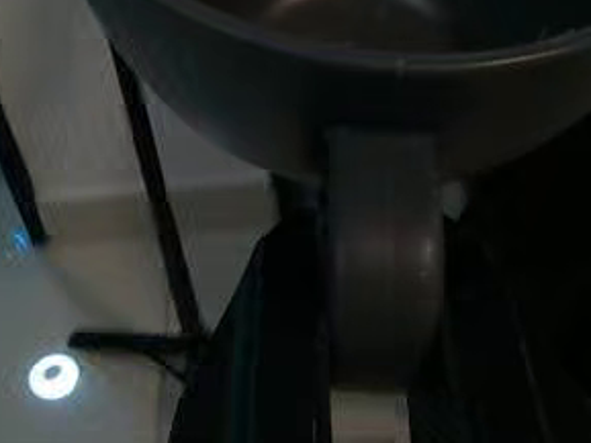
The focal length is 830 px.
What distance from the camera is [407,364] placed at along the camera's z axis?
3.24 inches

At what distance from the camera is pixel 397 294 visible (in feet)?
0.259

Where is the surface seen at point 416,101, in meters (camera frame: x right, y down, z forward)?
(0.012, -0.012, 0.082)

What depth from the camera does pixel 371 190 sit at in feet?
0.270

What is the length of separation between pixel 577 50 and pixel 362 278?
0.112ft

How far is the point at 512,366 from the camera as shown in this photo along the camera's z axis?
0.081m

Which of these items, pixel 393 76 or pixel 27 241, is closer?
pixel 393 76

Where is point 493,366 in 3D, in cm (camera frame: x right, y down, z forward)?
(1.9, 1.3, 8.1)

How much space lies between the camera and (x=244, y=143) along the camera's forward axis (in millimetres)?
137

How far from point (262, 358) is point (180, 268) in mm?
843

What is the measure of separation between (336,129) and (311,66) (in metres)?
0.011

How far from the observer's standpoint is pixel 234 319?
93mm

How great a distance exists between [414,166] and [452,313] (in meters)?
0.016

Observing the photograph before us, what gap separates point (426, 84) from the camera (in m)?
0.079

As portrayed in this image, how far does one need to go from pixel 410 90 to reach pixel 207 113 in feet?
0.164

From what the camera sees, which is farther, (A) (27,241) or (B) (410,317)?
(A) (27,241)

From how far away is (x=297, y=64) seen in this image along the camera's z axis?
0.260 feet

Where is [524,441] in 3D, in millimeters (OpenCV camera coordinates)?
(20, 19, 75)

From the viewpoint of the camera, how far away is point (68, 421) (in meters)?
1.031

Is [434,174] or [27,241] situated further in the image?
[27,241]

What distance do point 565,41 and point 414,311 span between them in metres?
0.032
